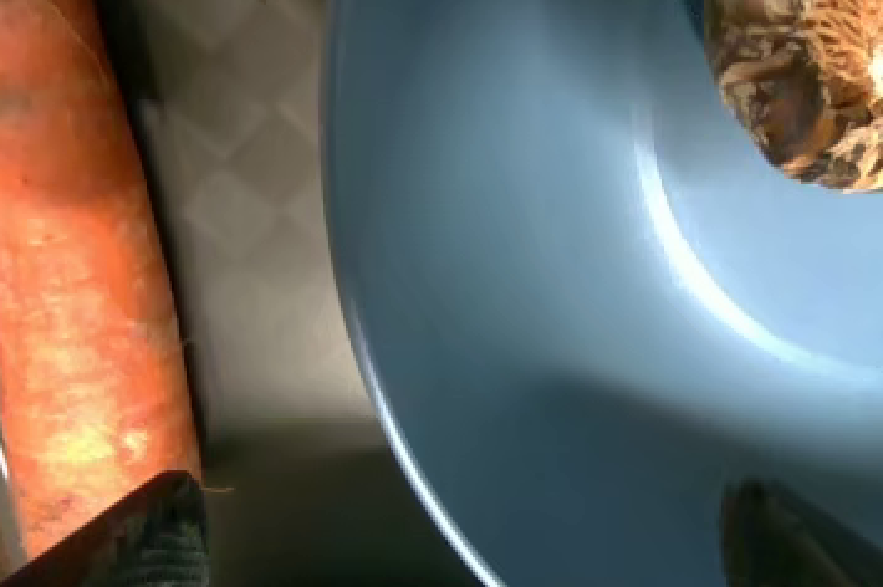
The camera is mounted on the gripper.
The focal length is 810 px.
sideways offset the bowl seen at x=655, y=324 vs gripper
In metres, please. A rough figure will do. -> Just about 0.03 m right.
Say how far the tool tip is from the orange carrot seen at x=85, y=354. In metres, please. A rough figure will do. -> Approximately 0.06 m.
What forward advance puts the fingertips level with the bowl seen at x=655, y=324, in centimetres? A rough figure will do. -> Roughly 5 cm ahead of the tips.
